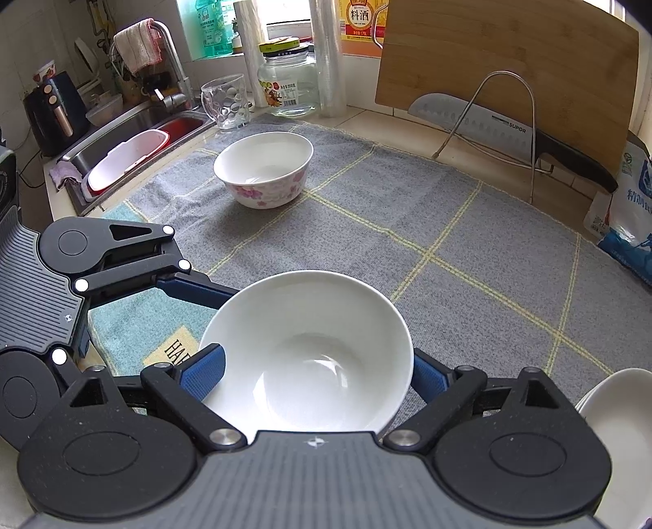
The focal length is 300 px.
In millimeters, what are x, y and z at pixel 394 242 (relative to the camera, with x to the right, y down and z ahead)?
(75, -35, 283)

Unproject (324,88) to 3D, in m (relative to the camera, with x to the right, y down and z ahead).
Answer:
(0.016, -0.329, 0.448)

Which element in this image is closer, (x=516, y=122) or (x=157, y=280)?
(x=157, y=280)

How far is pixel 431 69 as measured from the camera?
309 millimetres

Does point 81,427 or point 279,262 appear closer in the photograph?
point 81,427

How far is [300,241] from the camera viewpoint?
0.980ft

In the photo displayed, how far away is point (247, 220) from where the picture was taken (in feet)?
1.07

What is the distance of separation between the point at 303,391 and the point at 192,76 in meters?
0.99

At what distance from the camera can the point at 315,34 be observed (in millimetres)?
371

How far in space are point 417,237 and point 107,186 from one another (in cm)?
55.3

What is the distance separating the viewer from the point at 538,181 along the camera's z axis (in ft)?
1.09

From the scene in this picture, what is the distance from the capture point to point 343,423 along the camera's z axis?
129mm

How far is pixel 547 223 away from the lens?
10.98 inches

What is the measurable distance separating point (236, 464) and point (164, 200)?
40.6cm

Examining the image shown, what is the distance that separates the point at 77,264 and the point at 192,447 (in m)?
0.12

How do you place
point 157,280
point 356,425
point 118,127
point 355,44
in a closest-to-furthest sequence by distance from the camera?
point 356,425 → point 157,280 → point 355,44 → point 118,127

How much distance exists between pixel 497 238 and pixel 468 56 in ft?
0.79

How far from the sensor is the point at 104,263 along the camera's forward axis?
13.7 cm

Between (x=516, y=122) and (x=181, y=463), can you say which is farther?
(x=516, y=122)

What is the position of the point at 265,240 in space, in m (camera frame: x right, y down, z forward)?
(-0.051, -0.040, 0.305)

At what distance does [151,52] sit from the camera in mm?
503

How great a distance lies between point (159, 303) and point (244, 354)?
16.1 cm

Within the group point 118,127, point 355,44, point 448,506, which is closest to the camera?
point 448,506
